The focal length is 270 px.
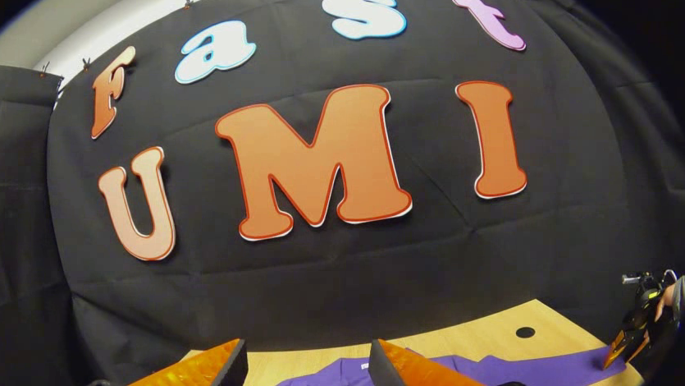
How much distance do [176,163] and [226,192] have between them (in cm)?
16.7

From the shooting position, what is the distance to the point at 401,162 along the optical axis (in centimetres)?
55.9

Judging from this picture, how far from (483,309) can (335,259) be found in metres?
0.49

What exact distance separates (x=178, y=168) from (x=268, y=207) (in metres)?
0.27

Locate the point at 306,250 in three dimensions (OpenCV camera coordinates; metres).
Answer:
(-0.082, 0.151, 0.587)

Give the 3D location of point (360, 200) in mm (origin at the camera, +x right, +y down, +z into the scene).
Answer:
(39, 18, 564)

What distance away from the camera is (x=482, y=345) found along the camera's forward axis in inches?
19.59

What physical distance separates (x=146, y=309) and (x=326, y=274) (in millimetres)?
641

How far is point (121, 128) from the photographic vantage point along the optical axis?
0.58 metres

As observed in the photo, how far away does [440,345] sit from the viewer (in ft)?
1.82

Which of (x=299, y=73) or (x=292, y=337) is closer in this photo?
(x=299, y=73)

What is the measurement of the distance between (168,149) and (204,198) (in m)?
0.19

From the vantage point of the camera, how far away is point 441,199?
0.57m

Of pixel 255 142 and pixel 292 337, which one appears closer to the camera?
pixel 255 142

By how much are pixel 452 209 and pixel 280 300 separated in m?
0.49

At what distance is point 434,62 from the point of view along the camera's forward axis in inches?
21.29

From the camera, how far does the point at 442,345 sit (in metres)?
0.55

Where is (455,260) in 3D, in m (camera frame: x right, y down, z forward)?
(0.287, 0.178, 0.592)

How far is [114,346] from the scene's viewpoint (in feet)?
1.75

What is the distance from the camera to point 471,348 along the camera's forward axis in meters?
0.50

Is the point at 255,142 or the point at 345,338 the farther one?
the point at 345,338
